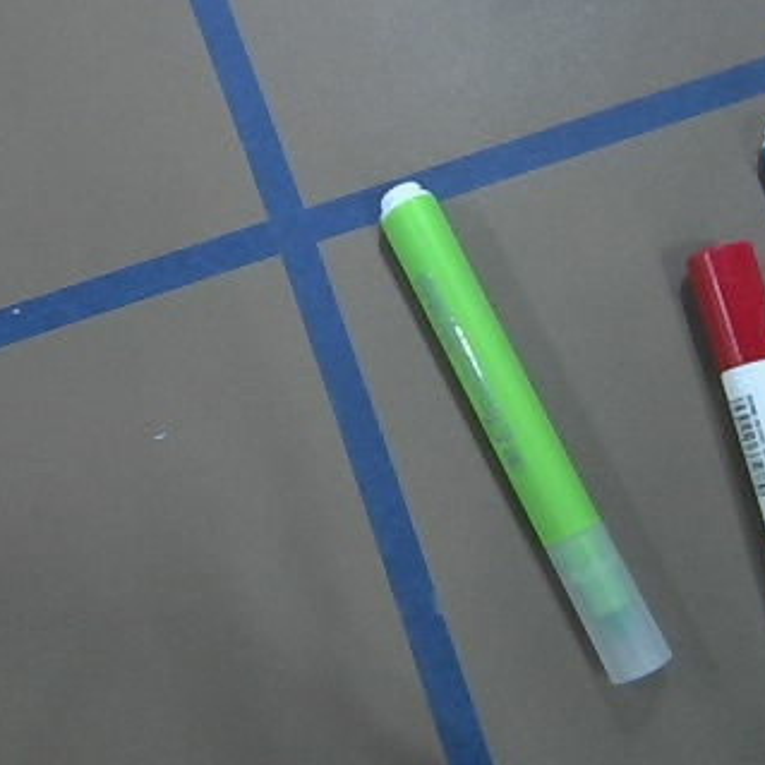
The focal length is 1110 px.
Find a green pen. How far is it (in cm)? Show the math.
Position in the image: (557, 507)
Edges: (396, 188), (644, 673)
Apparent span = sqrt((644 - 396)^2 + (673 - 188)^2) = 545 px
True span ≈ 13.2 cm
Depth = focal length * true span / apparent span = 1110 * 13.2 / 545 = 26.9 cm
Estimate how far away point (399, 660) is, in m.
0.268
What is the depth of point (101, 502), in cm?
27.9
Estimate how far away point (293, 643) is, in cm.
27.0
